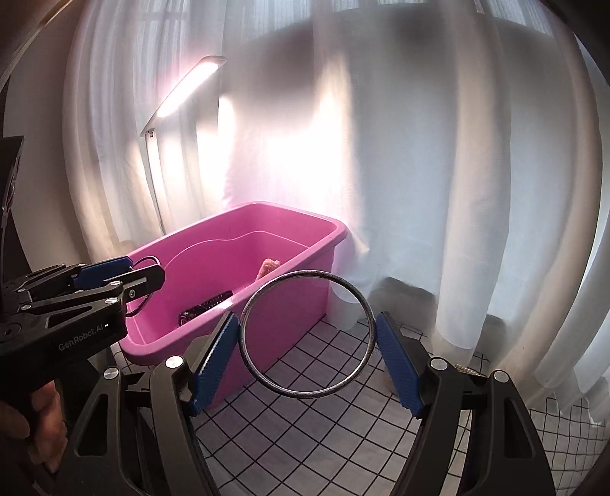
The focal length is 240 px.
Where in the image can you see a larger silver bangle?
[364, 305]

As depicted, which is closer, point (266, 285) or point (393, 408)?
point (266, 285)

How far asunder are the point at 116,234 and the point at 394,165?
683 millimetres

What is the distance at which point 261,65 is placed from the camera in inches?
12.56

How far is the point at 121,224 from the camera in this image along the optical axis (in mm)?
494

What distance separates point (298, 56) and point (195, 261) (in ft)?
1.408

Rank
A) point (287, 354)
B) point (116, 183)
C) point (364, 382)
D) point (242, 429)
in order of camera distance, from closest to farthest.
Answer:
point (242, 429) → point (364, 382) → point (287, 354) → point (116, 183)

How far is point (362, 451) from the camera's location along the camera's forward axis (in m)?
0.222

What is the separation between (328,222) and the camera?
1.238ft

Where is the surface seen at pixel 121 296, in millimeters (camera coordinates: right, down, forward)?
(-98, 20, 95)

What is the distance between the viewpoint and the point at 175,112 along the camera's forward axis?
0.441 meters

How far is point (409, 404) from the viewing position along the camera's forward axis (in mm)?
66

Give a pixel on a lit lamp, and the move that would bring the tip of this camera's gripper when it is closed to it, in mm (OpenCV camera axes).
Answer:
(183, 92), offset (-201, -309, 143)

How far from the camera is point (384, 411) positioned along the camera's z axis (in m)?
0.270

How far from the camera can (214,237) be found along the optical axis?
433 mm

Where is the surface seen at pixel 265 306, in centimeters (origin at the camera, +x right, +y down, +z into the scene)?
(-4.8, 5.7, 27.6)

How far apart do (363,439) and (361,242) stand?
279 millimetres

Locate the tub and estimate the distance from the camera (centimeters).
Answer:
(305, 263), 28.3 centimeters

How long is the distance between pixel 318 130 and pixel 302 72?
0.406 feet
